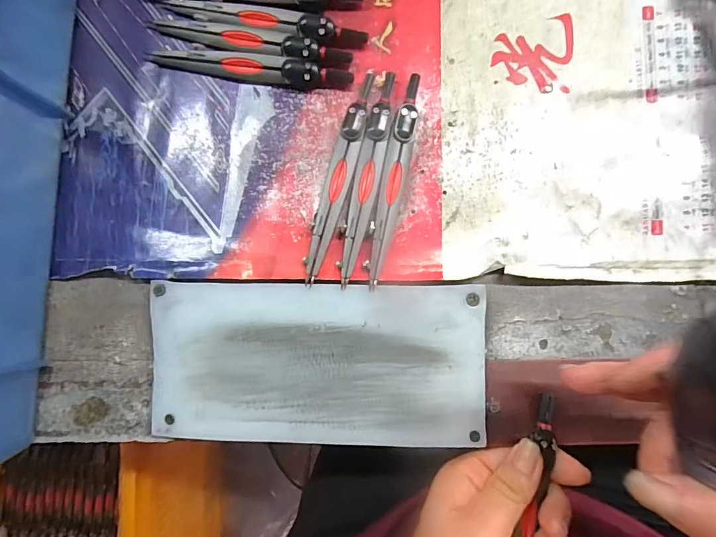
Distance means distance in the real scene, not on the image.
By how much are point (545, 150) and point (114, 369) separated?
0.298 meters

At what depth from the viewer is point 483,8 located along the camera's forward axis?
26.4cm

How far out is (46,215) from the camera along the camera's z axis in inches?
9.82

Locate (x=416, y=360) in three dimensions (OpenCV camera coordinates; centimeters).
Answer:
(3.4, 5.4, 24.6)

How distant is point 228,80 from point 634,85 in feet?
0.833

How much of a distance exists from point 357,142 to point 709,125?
21.5cm

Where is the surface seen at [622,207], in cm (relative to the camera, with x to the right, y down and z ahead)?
(16.1, -3.7, 25.3)

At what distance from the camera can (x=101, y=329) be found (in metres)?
0.258

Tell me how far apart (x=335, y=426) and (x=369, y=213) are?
0.128 meters

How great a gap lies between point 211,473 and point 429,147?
574 mm

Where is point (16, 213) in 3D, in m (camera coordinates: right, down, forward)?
(-0.183, -0.030, 0.223)

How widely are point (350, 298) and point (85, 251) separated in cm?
16.9

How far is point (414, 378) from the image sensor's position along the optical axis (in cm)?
24.4

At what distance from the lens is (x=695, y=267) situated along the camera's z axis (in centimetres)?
24.9

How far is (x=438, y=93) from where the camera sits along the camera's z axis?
26.1cm

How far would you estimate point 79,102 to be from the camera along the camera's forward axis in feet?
0.878

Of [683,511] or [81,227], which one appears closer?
[683,511]

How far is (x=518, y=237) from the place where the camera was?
253 millimetres

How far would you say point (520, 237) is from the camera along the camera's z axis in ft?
0.831

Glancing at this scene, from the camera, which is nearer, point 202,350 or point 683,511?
point 683,511
